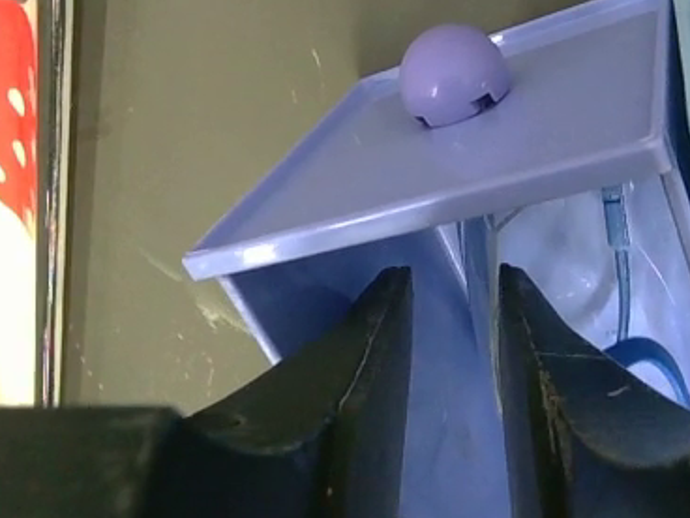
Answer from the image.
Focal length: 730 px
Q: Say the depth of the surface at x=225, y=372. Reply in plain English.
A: The surface at x=225, y=372 sits 25.0 cm from the camera.
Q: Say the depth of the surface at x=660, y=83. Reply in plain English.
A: The surface at x=660, y=83 sits 9.1 cm from the camera.
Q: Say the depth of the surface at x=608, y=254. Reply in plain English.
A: The surface at x=608, y=254 sits 17.2 cm from the camera.
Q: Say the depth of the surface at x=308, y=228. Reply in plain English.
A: The surface at x=308, y=228 sits 10.5 cm from the camera.
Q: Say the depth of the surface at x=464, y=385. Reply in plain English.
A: The surface at x=464, y=385 sits 17.7 cm from the camera.
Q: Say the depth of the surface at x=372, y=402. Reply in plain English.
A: The surface at x=372, y=402 sits 8.8 cm from the camera.
